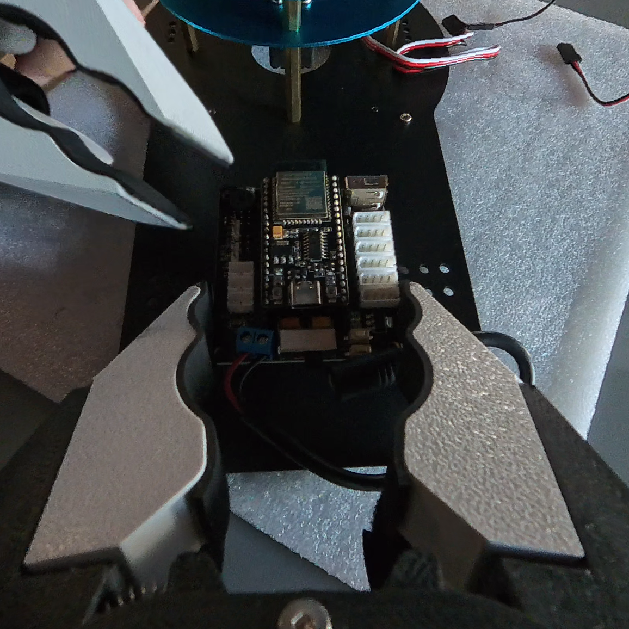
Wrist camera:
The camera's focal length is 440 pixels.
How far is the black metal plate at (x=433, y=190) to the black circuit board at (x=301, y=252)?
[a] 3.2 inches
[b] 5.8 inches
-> a
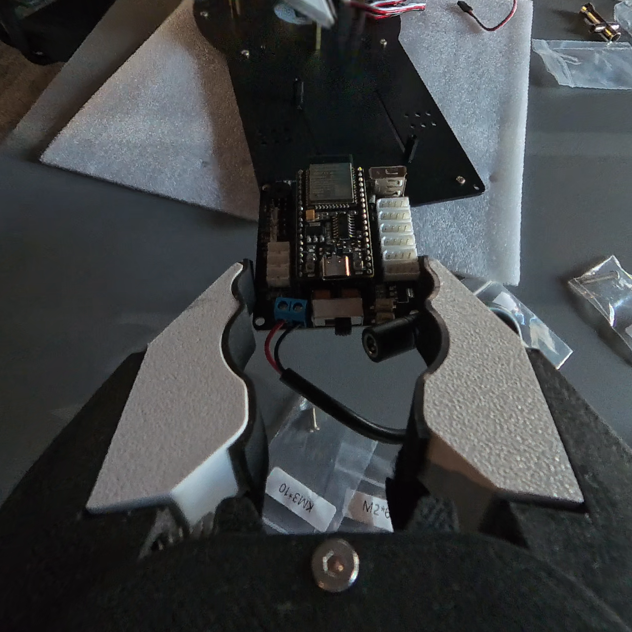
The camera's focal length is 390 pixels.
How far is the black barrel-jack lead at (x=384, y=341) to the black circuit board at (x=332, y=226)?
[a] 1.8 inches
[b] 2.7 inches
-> a
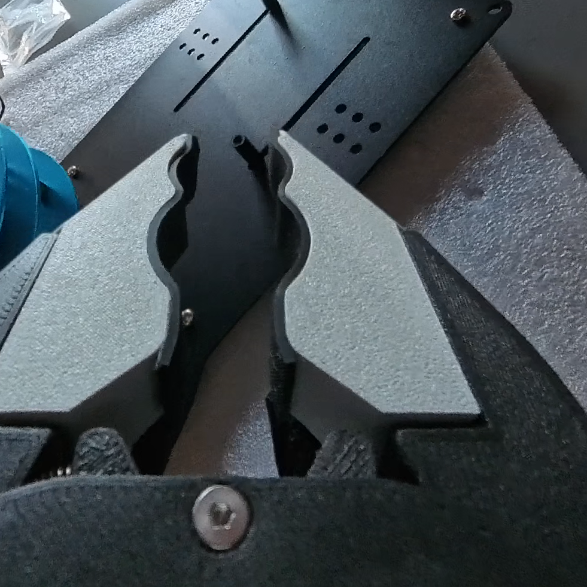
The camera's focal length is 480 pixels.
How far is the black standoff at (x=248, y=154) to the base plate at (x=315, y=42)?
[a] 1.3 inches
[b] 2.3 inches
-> b
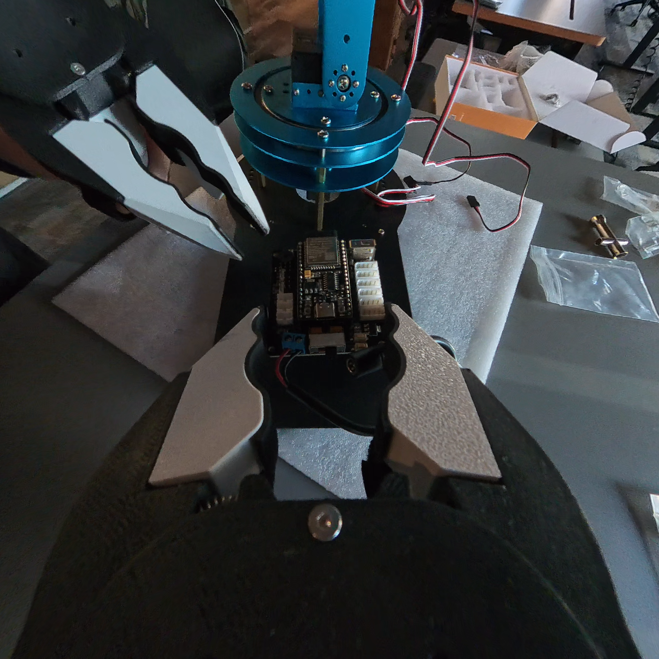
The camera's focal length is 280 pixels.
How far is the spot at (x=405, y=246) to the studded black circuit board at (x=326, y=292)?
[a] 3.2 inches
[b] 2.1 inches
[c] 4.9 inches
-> c
